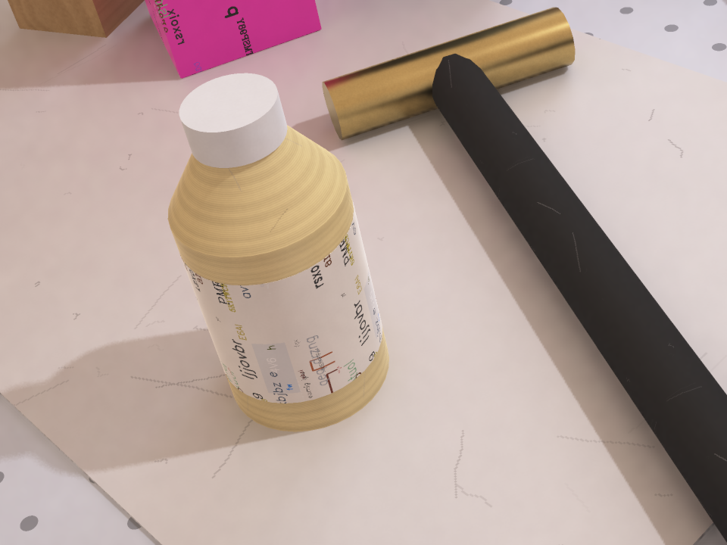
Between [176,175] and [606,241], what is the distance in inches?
8.16

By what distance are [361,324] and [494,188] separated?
0.101 metres

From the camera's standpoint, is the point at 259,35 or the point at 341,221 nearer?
the point at 341,221

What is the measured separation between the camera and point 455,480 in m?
0.384

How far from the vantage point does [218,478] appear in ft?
1.319

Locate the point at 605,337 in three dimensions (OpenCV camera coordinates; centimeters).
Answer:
(7.9, 2.1, 39.1)

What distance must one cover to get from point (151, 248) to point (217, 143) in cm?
16.3

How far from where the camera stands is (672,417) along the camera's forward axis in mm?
359

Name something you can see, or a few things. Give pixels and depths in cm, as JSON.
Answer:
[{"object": "hammer", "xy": [554, 225], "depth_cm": 42.8}]

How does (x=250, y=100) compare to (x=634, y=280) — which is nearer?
(x=250, y=100)

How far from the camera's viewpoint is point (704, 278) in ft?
1.410

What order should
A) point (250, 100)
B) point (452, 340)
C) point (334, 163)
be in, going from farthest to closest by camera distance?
point (452, 340), point (334, 163), point (250, 100)

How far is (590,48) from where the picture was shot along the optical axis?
0.551m

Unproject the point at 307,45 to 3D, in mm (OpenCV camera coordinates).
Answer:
(-28, -114, 597)

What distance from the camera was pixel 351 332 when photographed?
0.392 m

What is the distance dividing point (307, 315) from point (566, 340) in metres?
0.100

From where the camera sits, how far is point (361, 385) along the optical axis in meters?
0.408

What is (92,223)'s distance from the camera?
52.0 centimetres
